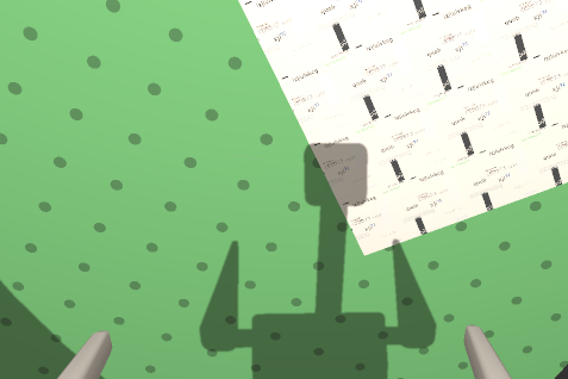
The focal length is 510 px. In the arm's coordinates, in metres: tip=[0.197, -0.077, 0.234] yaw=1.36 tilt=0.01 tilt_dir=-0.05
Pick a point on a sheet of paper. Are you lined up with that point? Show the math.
Sheet of paper: at (419, 23)
Spot straight below the gripper: (309, 79)
Gap right in the image ≈ 0.073 m
Gap up in the image ≈ 0.038 m
Image right, in the arm's axes = (cos(yaw), sin(yaw)) = (cos(1.36), sin(1.36)) = (0.209, 0.978)
Image up, in the arm's axes = (-sin(yaw), cos(yaw)) = (-0.978, 0.209)
Move = gap right * image right + gap up * image up = 0.073 * (0.209, 0.978) + 0.038 * (-0.978, 0.209) = (-0.022, 0.079) m
New position = tip + move = (0.197, -0.077) + (-0.022, 0.079) = (0.175, 0.002) m
Distance to move = sqrt((-0.022)^2 + 0.079^2) = 0.082 m
Lined up (within 0.02 m)? 0.082 >= 0.02, so no
